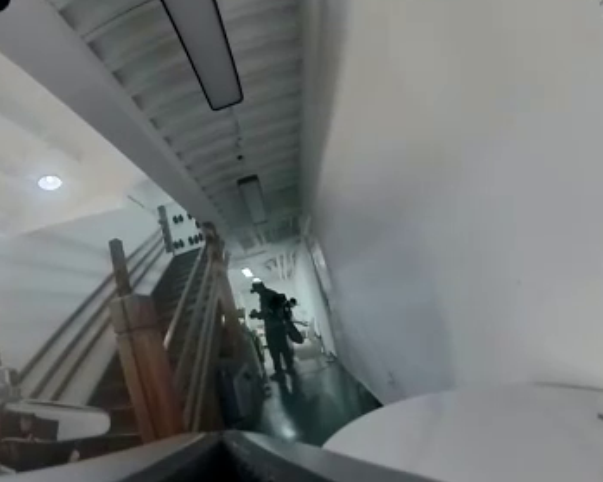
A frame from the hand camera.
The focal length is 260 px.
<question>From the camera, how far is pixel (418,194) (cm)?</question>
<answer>104.0 cm.</answer>
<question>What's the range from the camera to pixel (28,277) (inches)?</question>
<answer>60.9 in.</answer>
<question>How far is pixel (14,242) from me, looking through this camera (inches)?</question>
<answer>59.6 in.</answer>
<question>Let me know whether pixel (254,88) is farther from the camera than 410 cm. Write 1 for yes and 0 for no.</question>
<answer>0</answer>
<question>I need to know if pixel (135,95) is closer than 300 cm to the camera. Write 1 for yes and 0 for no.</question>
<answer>1</answer>
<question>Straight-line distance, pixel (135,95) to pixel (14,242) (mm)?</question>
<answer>1814 mm.</answer>
